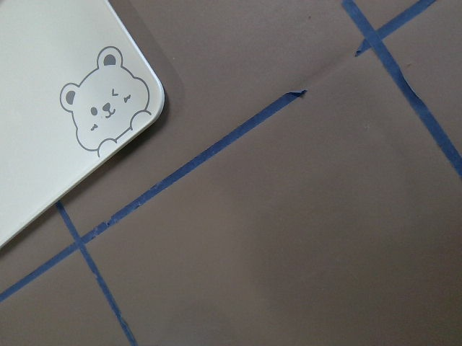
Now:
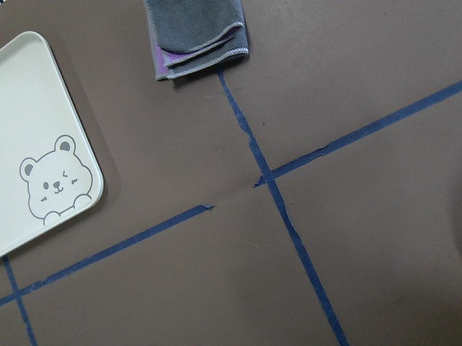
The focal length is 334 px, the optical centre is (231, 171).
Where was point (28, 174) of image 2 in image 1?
[71, 103]
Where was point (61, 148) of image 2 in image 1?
[106, 63]
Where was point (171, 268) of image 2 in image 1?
[261, 176]
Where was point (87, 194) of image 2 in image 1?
[145, 110]
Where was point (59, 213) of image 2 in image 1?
[115, 140]
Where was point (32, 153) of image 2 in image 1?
[72, 77]
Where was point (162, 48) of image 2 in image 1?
out of view
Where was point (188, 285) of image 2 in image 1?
[285, 191]
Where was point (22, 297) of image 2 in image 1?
[85, 245]
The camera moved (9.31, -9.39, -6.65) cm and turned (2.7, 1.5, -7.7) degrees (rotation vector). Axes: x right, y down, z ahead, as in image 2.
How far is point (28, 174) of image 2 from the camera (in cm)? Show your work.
Same point in image 1: (71, 103)
Lens distortion: small
Without the rotation = (71, 103) rotated by (-2.7, -1.5, 7.7) degrees = (71, 97)
Parallax in y = 97 - 174 = -77 px
Pixels from centre = 97 - 171 = -74 px
Depth = (focal length · move down - pixels from centre · move ahead) / parallax = (334 · (-9.39) - (-74) · (-6.65)) / (-77) = (-3136.26 - 492.1) / (-77) = -3628.36 / (-77) = 47.1 cm
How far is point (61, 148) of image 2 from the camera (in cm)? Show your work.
Same point in image 1: (106, 63)
Lens distortion: small
Without the rotation = (106, 63) rotated by (-2.7, -1.5, 7.7) degrees = (112, 63)
Parallax in y = 63 - 148 = -85 px
Pixels from centre = 63 - 171 = -108 px
Depth = (focal length · move down - pixels from centre · move ahead) / parallax = (334 · (-9.39) - (-108) · (-6.65)) / (-85) = (-3136.26 - 718.2) / (-85) = -3854.46 / (-85) = 45.3 cm
